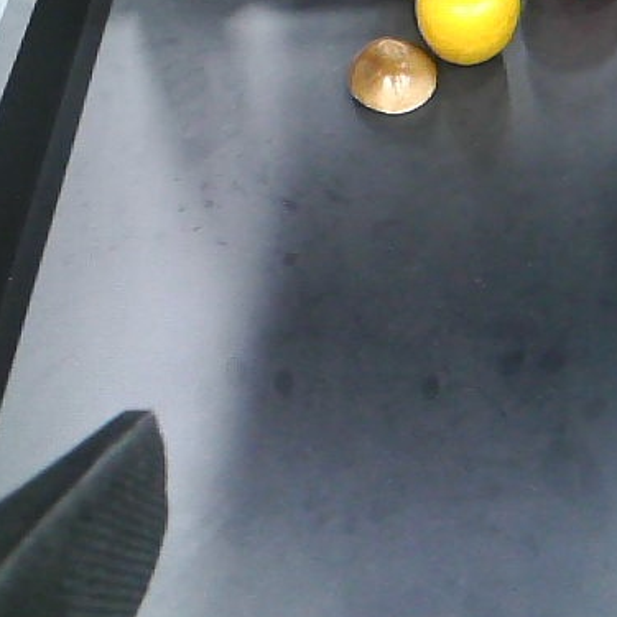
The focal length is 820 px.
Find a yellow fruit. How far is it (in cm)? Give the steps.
Position in the image: (468, 0)
Opposite edges: (417, 10), (519, 10)
Apparent size = 519 - 417 = 102 px
Actual size ~ 7.7 cm
Depth = focal length * actual size / apparent size = 820 * 7.7 / 102 = 61.9 cm
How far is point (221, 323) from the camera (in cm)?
53.1
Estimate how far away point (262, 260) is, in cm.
55.8
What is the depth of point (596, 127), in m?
0.605
